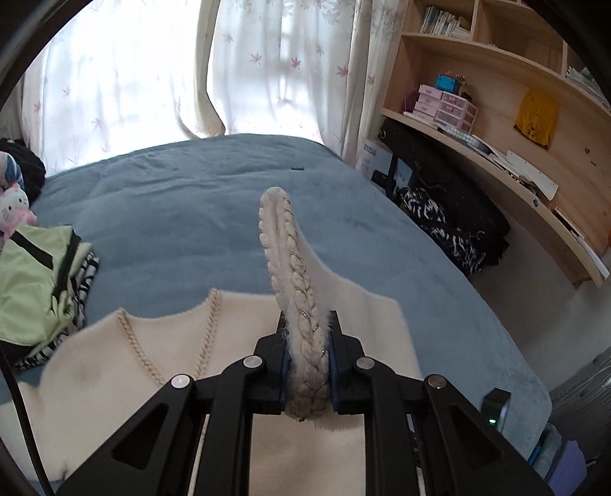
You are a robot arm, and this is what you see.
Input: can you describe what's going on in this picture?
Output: a black gripper is pinching part of a cream garment with braided trim and lifting it off a blue-grey bed. there's a bright curtained window behind the bed, and shelves with books and small pink drawers on the right. some folded clothes and a plush toy sit over on the left.
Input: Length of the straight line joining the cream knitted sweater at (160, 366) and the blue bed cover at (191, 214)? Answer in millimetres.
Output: 358 millimetres.
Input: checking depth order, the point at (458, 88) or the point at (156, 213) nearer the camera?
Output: The point at (156, 213).
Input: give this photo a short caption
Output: gripper lifting a cream garment off a bed
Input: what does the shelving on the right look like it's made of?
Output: it looks like it's made of light-coloured wood.
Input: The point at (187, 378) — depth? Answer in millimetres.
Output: 66 millimetres.
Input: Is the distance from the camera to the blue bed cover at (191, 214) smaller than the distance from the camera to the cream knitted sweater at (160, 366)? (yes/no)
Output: No.
